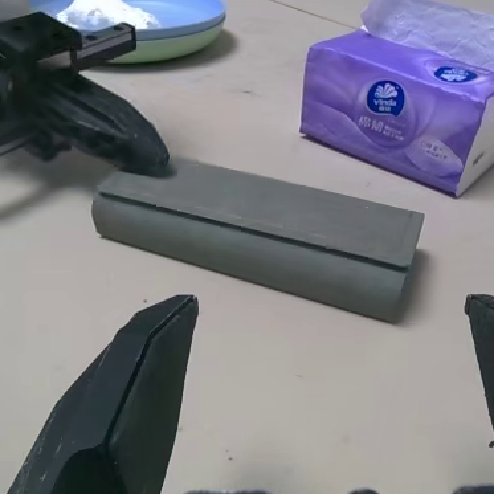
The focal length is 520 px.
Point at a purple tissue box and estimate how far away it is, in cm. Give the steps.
Location: (421, 103)
Edges: (382, 166), (445, 4)
Size in the image = √((445 - 382)² + (166 - 4)²) = 174 px
Physical size ≈ 10.4 cm
Depth = focal length × physical size / size in the image = 520 × 10.4 / 174 = 31.1 cm
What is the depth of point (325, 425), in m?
0.186
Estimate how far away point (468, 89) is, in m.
0.284
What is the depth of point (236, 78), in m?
0.452
